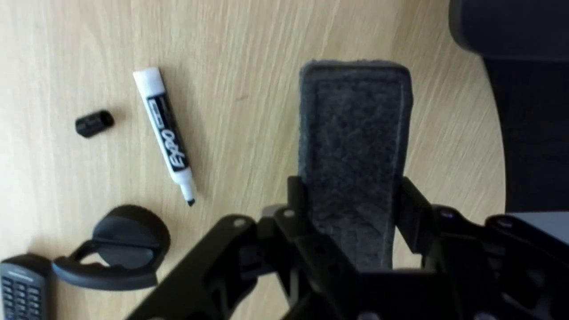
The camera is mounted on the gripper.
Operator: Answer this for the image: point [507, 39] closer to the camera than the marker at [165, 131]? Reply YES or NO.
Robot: YES
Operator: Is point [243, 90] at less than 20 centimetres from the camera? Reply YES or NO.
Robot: NO
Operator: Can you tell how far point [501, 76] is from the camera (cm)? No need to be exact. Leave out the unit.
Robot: 22
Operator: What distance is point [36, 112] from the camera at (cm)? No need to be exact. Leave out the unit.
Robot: 28
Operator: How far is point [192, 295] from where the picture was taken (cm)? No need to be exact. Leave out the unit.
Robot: 8
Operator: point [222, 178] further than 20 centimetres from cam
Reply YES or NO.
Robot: YES
